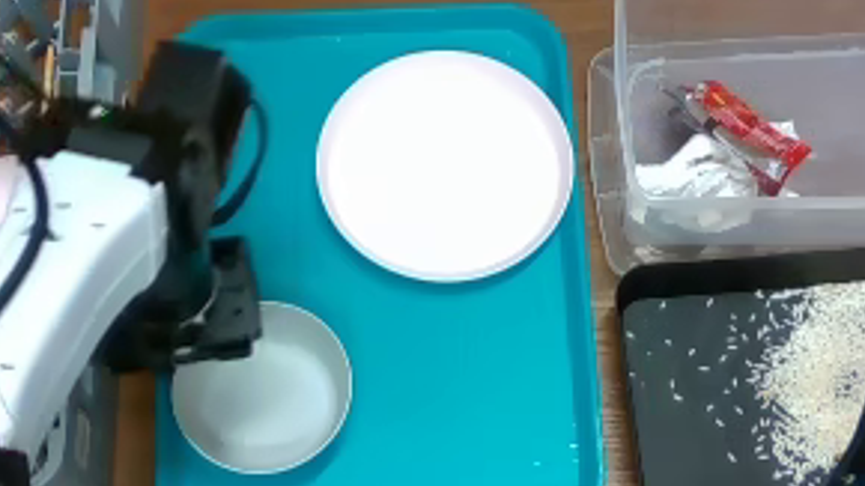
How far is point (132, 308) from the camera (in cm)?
73.9
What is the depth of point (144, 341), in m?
0.777
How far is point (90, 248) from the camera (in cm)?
55.5
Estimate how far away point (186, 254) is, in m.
0.687
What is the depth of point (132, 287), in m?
0.598
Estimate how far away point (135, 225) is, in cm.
58.0
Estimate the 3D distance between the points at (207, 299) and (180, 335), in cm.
3.0
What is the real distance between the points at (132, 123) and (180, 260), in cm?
9.1
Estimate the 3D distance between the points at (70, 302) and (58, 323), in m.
0.013
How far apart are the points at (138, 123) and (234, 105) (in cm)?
11.4
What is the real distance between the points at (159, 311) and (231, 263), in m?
0.074
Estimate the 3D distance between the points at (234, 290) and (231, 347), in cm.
3.4
